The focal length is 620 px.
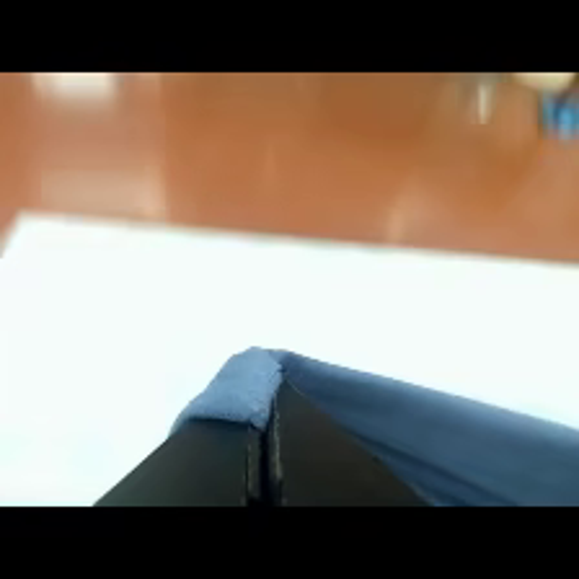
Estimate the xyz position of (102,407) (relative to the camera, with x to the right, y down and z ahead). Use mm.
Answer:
(-166, 106, 613)

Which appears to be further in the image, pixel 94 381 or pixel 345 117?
pixel 345 117

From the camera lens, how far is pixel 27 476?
22.03 inches

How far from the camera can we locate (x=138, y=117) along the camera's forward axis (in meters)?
0.833

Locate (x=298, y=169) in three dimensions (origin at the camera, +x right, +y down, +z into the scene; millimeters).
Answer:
(38, -173, 824)

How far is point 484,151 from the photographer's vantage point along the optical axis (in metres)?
0.881

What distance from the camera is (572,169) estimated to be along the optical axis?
2.900 ft

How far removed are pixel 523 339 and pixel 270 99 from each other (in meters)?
0.466

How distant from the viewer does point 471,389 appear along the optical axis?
2.254 feet

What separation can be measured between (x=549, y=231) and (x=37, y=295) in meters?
0.651

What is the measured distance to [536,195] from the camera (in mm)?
855

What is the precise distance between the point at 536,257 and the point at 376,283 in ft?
0.715

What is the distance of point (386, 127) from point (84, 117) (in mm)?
413

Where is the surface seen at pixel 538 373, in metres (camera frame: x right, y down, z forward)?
(0.308, 0.085, 0.710)

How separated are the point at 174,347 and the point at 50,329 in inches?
5.21

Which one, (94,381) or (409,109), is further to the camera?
(409,109)

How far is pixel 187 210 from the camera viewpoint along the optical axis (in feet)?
2.540

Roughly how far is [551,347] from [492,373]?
93mm

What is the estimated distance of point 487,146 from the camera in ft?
2.903

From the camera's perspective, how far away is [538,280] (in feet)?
2.644
